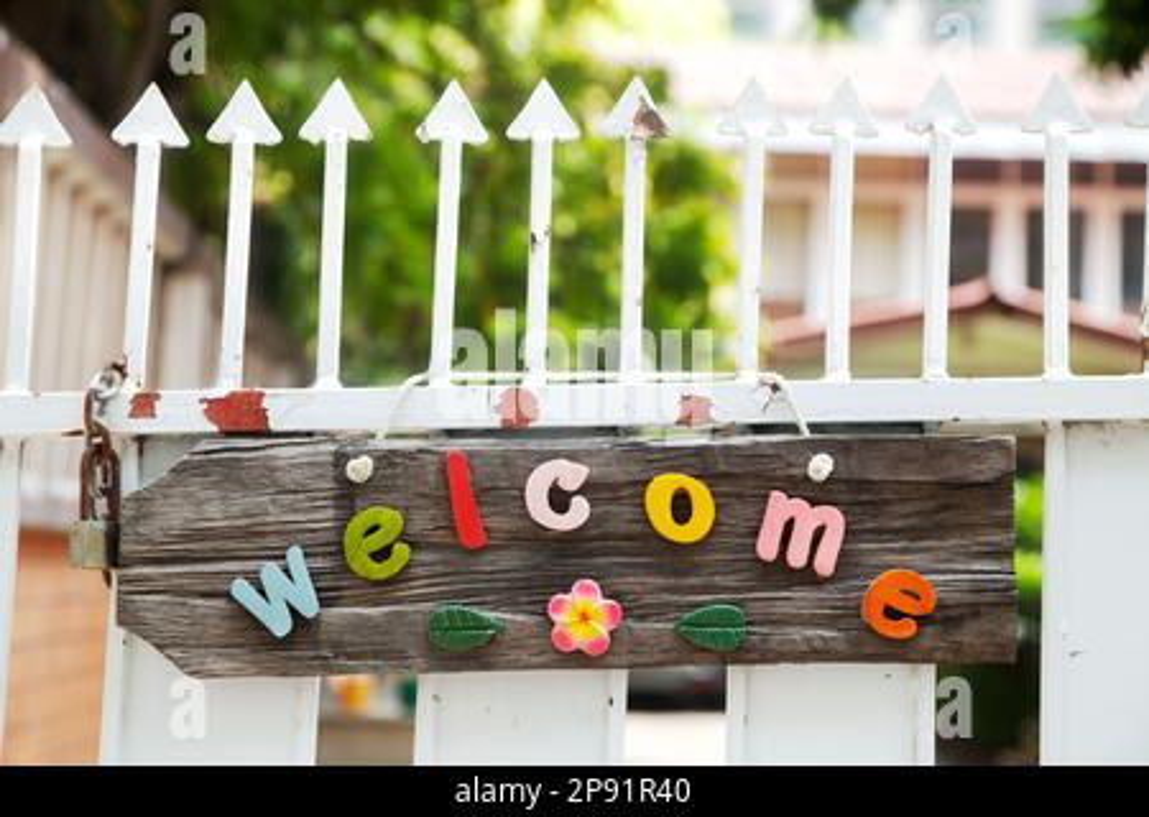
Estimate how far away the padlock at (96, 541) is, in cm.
229.9
